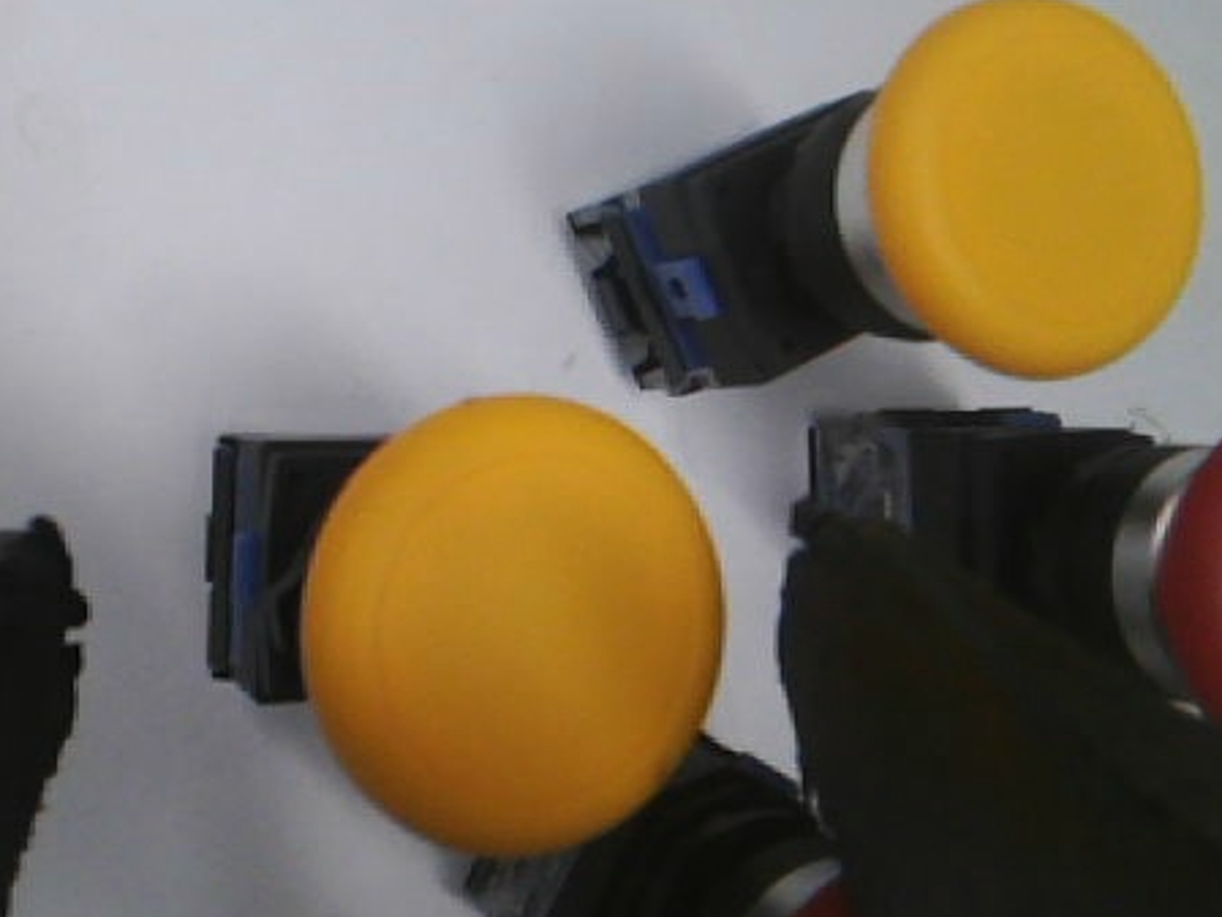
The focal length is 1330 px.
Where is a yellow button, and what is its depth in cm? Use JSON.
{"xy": [515, 616], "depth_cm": 11.3}
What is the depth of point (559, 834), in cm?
11.3
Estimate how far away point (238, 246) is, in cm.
18.5
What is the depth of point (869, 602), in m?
0.104
